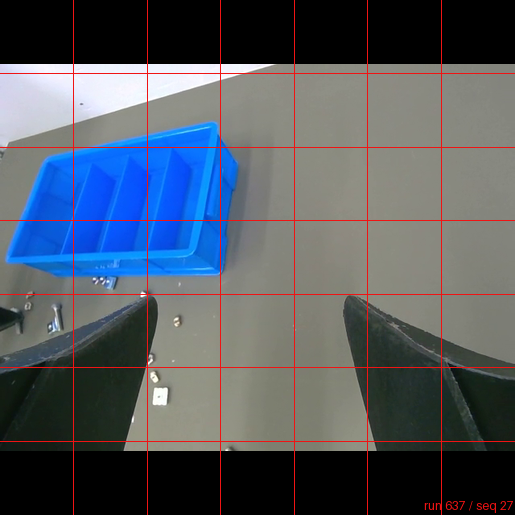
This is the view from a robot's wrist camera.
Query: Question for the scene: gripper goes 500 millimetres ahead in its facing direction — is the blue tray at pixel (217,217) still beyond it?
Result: No.
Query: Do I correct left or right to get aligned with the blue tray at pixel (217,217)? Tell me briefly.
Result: Should be left.
